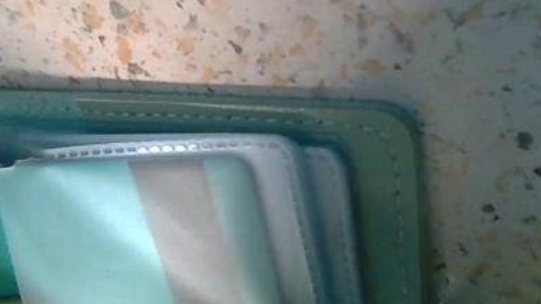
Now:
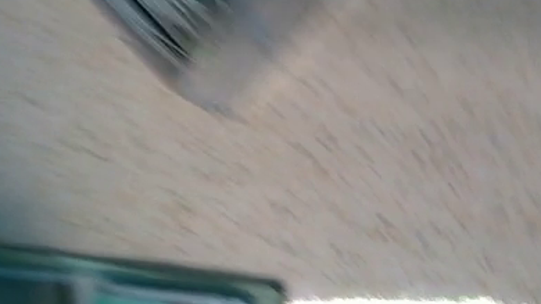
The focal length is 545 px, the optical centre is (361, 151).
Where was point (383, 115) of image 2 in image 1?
out of view
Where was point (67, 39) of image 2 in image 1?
out of view
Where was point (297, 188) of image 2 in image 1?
out of view
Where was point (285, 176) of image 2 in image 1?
out of view
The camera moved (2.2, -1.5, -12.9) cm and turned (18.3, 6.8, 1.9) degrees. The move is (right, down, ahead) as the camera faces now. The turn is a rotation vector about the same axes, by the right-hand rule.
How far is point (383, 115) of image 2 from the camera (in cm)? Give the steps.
Same point in image 1: out of view, so can't triangulate
Estimated depth ≈ 18.3 cm
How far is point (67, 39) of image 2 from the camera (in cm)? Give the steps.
Same point in image 1: out of view, so can't triangulate
Estimated depth ≈ 20.6 cm
